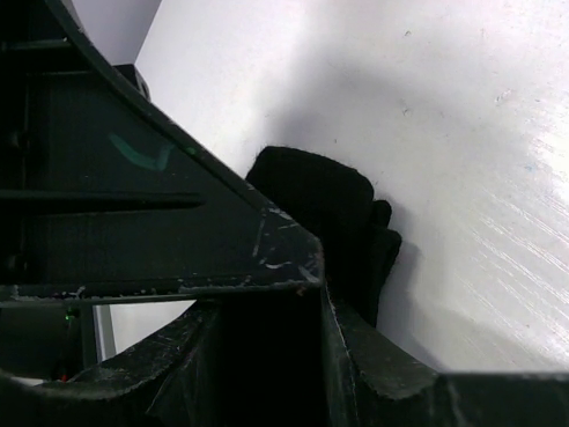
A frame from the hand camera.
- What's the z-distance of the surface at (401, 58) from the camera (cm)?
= 17.1
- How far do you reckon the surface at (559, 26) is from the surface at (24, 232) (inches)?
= 5.8
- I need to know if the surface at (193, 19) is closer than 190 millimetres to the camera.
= no
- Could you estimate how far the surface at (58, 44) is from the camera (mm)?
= 113
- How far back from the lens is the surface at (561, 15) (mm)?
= 124
